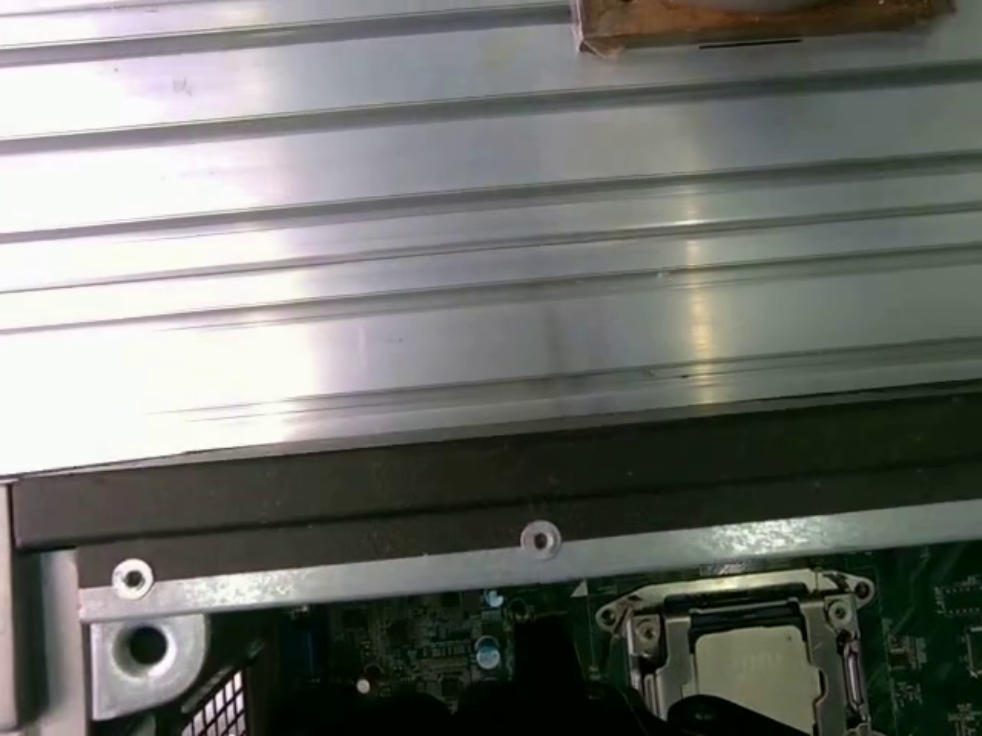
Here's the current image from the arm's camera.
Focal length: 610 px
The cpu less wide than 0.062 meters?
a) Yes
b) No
a
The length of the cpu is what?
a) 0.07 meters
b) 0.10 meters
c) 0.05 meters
c
